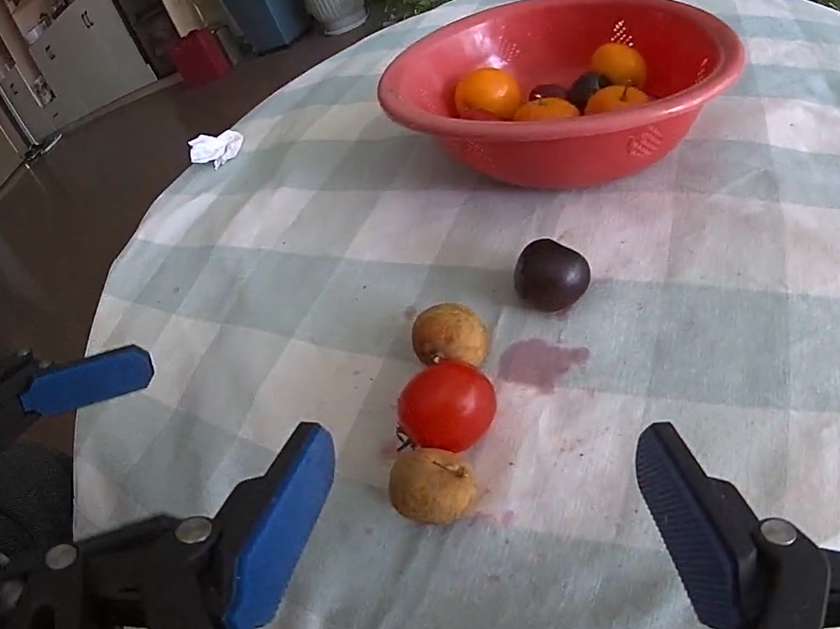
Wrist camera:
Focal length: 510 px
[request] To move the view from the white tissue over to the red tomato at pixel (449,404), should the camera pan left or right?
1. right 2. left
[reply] 1
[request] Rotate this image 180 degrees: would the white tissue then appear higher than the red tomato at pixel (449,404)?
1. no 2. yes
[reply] 1
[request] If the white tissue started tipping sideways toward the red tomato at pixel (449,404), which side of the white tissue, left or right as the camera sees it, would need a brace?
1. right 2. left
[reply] 1
